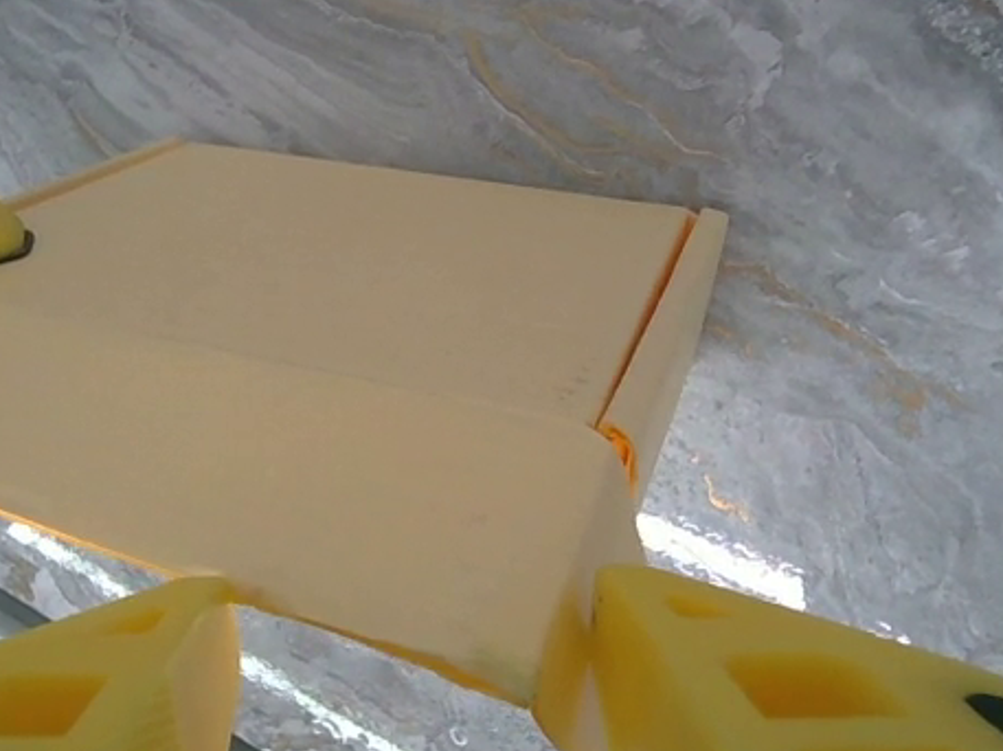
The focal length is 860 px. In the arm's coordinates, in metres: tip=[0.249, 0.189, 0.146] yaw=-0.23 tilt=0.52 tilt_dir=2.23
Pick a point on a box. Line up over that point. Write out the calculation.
Box: pixel (292, 354)
Spot straight below the gripper: (414, 613)
Offset right in the picture ≈ -0.035 m
Offset up in the picture ≈ 0.021 m
Picture right, in the arm's axes = (cos(yaw), sin(yaw)) = (cos(-0.23), sin(-0.23)) = (0.974, -0.228)
Picture up, in the arm's axes = (-sin(yaw), cos(yaw)) = (0.228, 0.974)
Move = offset right · picture right + offset up · picture up = -0.035 · (0.974, -0.228) + 0.021 · (0.228, 0.974) = (-0.029, 0.028) m
Goal = tip + move = (0.249, 0.189) + (-0.029, 0.028) = (0.220, 0.217) m
Distance to move = √((-0.029)² + 0.028²) = 0.040 m
Lined up before the move (within 0.02 m)? 0.040 ≥ 0.02, so no
